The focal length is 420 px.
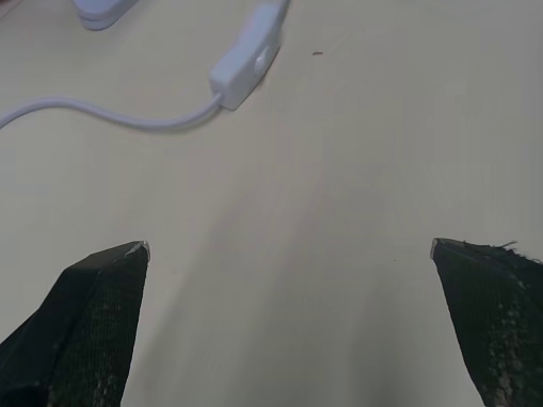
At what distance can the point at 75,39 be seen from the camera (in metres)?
0.278

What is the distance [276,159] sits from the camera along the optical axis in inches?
8.23

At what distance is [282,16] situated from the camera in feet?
0.864

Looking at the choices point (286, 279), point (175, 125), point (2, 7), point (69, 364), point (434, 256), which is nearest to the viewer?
point (69, 364)

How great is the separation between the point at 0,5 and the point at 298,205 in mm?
285

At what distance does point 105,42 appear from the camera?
0.273 meters

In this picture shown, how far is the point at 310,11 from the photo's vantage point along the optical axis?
0.263 metres

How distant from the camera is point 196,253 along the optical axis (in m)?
0.186

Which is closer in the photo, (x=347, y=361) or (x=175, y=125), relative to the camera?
(x=347, y=361)

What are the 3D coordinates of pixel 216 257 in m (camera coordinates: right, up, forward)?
(-0.024, -0.024, 0.185)

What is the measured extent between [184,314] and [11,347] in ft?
0.377

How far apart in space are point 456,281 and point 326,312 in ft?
0.262

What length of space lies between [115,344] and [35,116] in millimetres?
213

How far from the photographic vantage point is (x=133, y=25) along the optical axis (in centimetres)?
27.9

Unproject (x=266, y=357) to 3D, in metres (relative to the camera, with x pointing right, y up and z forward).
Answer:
(-0.002, -0.059, 0.159)

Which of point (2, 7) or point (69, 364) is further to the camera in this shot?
point (2, 7)

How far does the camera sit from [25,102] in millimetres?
249

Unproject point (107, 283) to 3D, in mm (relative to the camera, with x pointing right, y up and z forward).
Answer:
(-30, -15, 75)

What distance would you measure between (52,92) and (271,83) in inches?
5.29

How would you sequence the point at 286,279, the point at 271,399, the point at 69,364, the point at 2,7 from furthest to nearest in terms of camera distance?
the point at 2,7
the point at 286,279
the point at 271,399
the point at 69,364

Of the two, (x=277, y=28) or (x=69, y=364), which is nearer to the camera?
(x=69, y=364)

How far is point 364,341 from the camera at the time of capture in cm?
15.6

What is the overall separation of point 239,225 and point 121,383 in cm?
11.6
